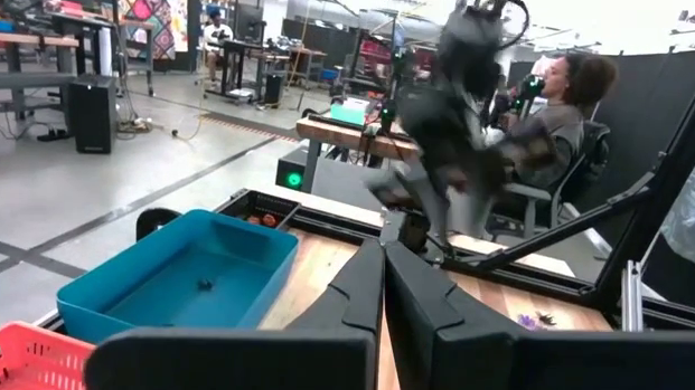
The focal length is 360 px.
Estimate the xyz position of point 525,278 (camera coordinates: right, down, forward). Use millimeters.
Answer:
(337, 159, 677)

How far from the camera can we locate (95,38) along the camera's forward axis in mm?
3539

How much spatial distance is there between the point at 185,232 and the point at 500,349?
59.4cm

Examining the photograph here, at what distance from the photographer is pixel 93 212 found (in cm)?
226.3

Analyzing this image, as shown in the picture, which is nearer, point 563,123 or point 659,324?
point 659,324

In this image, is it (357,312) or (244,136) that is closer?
(357,312)

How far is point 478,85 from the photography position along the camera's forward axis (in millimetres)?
362

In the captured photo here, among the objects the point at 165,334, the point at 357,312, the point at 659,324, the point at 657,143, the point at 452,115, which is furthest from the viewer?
the point at 657,143

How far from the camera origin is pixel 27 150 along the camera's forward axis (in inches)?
114.97

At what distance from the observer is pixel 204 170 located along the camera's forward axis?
3.19 meters

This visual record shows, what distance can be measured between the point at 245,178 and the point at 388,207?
293.8 cm

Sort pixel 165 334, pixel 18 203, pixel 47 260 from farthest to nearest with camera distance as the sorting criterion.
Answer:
pixel 18 203
pixel 47 260
pixel 165 334

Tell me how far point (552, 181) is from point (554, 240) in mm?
1190

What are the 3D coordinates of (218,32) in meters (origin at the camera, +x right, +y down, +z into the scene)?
(-1.883, -2.377, 5.310)

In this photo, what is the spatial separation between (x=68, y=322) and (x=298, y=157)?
6.608 feet

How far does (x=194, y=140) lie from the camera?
12.871 ft

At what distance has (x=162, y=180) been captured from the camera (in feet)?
9.43

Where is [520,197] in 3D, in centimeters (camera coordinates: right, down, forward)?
(84.1, 1.1, 173.8)

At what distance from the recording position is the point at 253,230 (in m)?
0.56

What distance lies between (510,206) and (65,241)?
2.33 meters

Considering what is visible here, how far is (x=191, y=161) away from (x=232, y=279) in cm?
309.6

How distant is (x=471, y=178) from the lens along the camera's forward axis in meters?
0.33

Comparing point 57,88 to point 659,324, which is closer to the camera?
point 659,324
